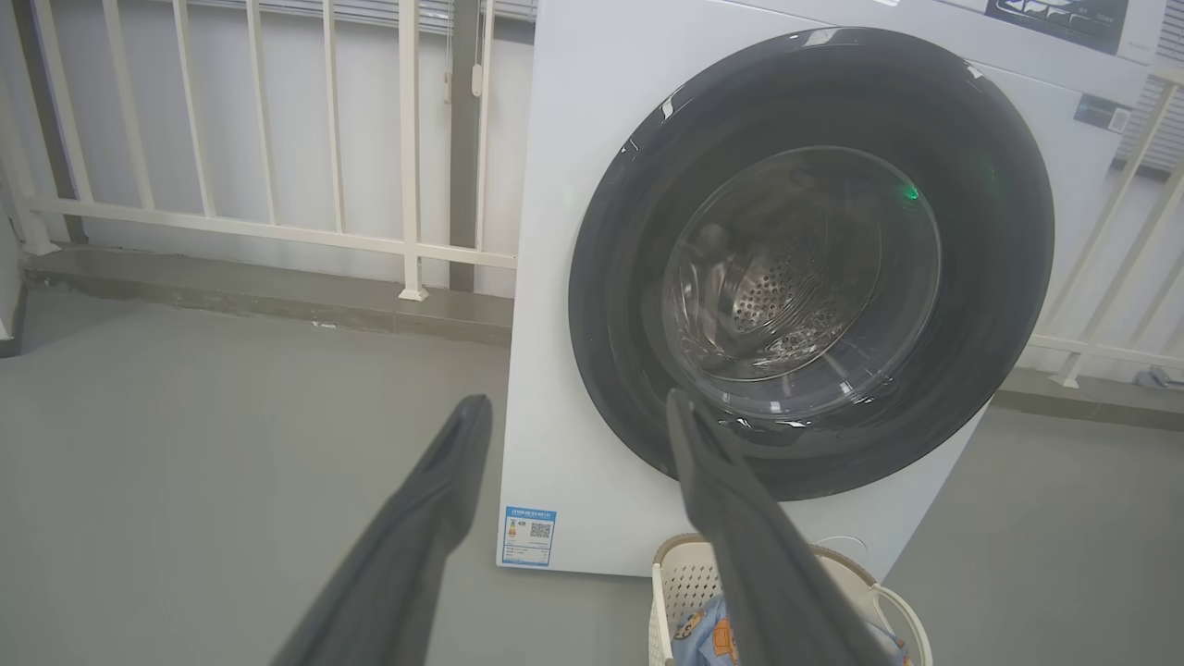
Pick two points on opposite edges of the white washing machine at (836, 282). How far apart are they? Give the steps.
Real size ≈ 54.2 cm
Opposite edges: (519, 258), (1043, 299)
Size in the image = √((1043 - 519)² + (299 - 258)²) = 526 px
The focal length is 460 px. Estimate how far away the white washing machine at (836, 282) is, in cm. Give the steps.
Distance from the camera = focal length × real size / size in the image = 460 × 54.2 / 526 = 47.4 cm
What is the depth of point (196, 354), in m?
1.100
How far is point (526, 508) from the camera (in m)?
0.613
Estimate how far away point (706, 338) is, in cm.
56.4
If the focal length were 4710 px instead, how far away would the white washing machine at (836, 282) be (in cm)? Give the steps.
Distance from the camera = focal length × real size / size in the image = 4710 × 54.2 / 526 = 485.3 cm
